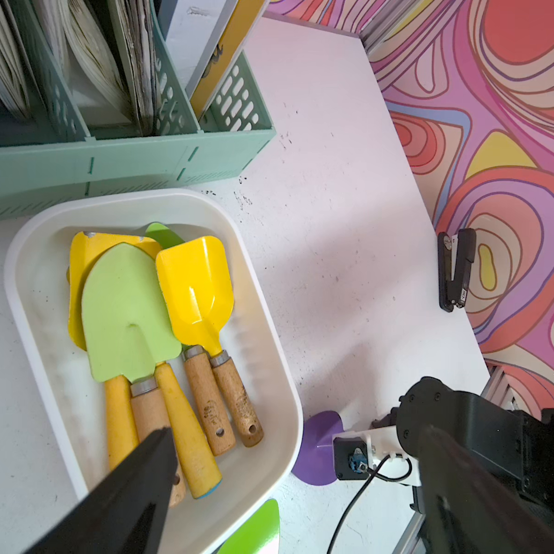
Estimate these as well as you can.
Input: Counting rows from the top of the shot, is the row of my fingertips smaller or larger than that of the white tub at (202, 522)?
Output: smaller
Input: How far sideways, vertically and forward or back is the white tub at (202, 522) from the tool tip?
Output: left by 3 in, down by 7 in, forward by 3 in
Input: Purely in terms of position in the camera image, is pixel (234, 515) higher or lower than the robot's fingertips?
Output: lower
